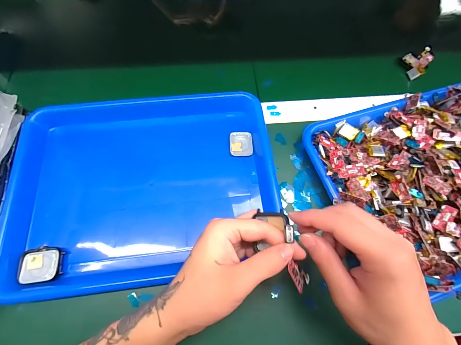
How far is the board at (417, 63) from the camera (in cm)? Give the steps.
Edges: (401, 60), (431, 48)
True size ≈ 5.7 cm
Size in the image = √((431 − 401)² + (60 − 48)²) = 32 px
Focal length ≈ 230 px
Depth = focal length × true size / size in the image = 230 × 5.7 / 32 = 41.0 cm
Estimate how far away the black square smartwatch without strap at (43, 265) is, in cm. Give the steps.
Edges: (19, 266), (61, 266)
True size ≈ 4.8 cm
Size in the image = 61 − 19 = 42 px
Depth = focal length × true size / size in the image = 230 × 4.8 / 42 = 26.3 cm
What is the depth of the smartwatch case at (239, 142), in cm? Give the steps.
Edges: (241, 132), (241, 156)
True size ≈ 3.6 cm
Size in the image = 156 − 132 = 24 px
Depth = focal length × true size / size in the image = 230 × 3.6 / 24 = 34.5 cm
